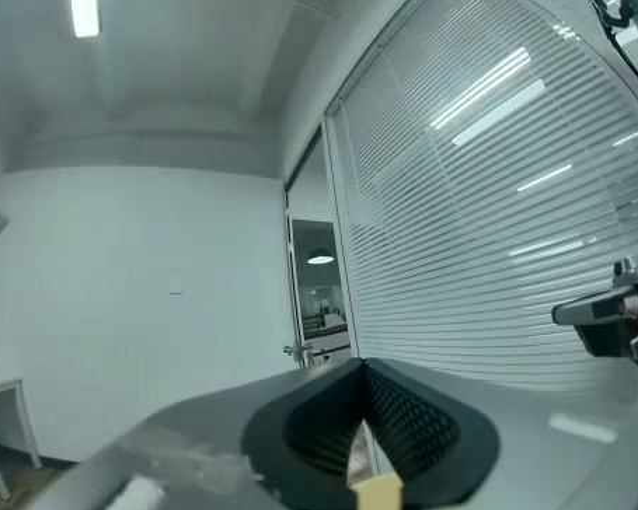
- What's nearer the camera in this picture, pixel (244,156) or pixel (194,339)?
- Pixel (194,339) is nearer the lens.
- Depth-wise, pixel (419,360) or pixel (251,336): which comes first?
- Pixel (419,360) is nearer.
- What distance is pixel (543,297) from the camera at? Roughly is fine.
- That's 29 centimetres.
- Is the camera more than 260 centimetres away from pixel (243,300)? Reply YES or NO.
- NO.
